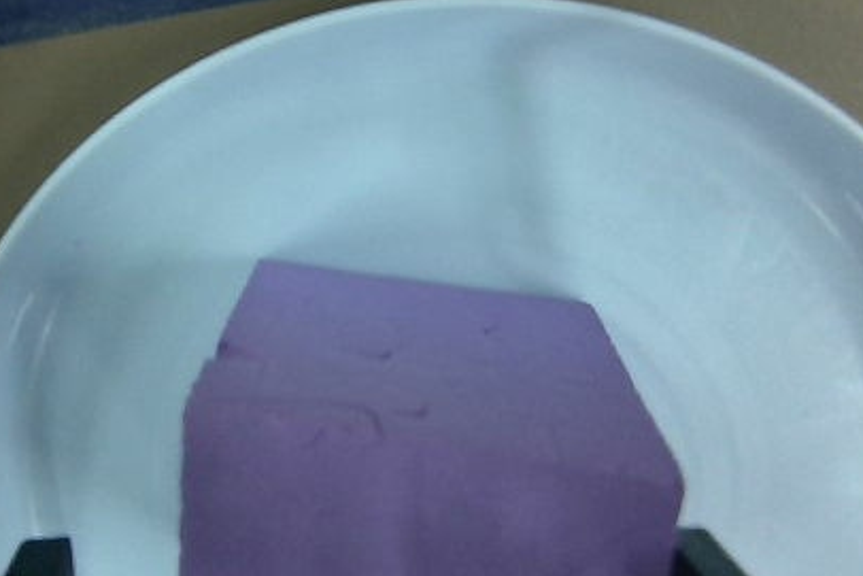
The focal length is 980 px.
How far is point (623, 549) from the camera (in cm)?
12.2
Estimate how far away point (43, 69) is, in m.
0.177
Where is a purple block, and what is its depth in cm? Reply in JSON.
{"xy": [419, 500], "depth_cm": 12.4}
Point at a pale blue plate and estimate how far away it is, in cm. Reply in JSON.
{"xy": [241, 117], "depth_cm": 16.6}
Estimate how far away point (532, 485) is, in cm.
12.2
